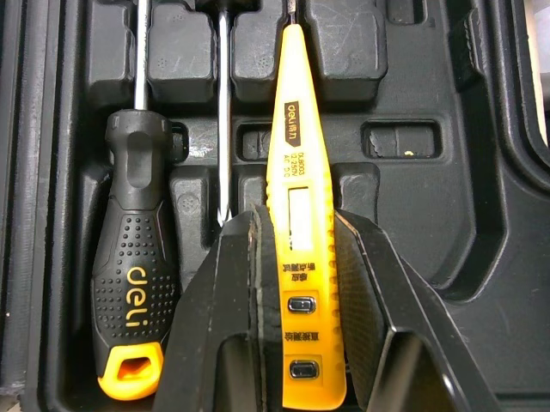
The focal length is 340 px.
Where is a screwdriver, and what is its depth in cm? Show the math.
Position in the image: (301, 206)
Endpoints: (268, 208), (332, 203)
Span in the image = sqrt((332 - 268)**2 + (208 - 203)**2) = 64 px
Real span ~ 1.8 cm
Distance from the camera = focal length * real span / span in the image = 340 * 1.8 / 64 = 9.6 cm
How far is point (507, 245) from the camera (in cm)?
10.5
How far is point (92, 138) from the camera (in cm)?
10.9
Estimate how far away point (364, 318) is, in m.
0.066
